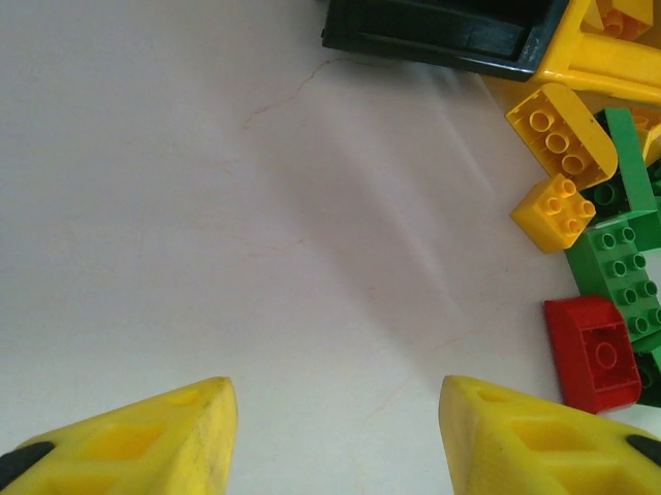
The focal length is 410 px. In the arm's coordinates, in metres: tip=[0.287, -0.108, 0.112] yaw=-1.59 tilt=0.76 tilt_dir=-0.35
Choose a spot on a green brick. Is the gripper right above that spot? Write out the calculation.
Green brick: at (621, 267)
Going straight down, the gripper lands at: (276, 377)
Error right in the image ≈ 0.186 m
Error up in the image ≈ 0.054 m
Image right, in the arm's axes = (cos(yaw), sin(yaw)) = (cos(-1.59), sin(-1.59)) = (-0.019, -1.000)
Image up, in the arm's axes = (-sin(yaw), cos(yaw)) = (1.000, -0.019)
Move = error right × image right + error up × image up = 0.186 × (-0.019, -1.000) + 0.054 × (1.000, -0.019) = (0.050, -0.187) m
New position = tip + move = (0.287, -0.108) + (0.050, -0.187) = (0.337, -0.295) m
Distance to move = √(0.050² + (-0.187)²) = 0.194 m
Lined up (within 0.02 m)? 0.194 ≥ 0.02, so no
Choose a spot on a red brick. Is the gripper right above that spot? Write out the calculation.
Red brick: at (589, 351)
Going straight down, the gripper lands at: (276, 377)
Error right in the image ≈ 0.158 m
Error up in the image ≈ 0.009 m
Image right, in the arm's axes = (cos(yaw), sin(yaw)) = (cos(-1.59), sin(-1.59)) = (-0.019, -1.000)
Image up, in the arm's axes = (-sin(yaw), cos(yaw)) = (1.000, -0.019)
Move = error right × image right + error up × image up = 0.158 × (-0.019, -1.000) + 0.009 × (1.000, -0.019) = (0.006, -0.158) m
New position = tip + move = (0.287, -0.108) + (0.006, -0.158) = (0.293, -0.266) m
Distance to move = √(0.006² + (-0.158)²) = 0.158 m
Lined up (within 0.02 m)? 0.158 ≥ 0.02, so no
